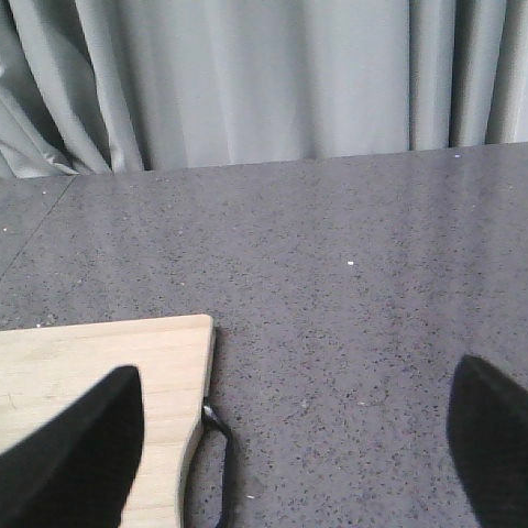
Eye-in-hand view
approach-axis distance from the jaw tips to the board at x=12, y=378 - 22.3 cm
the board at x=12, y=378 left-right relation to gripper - left
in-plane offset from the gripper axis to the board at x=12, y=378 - 19.6 cm to the left, 14.2 cm down
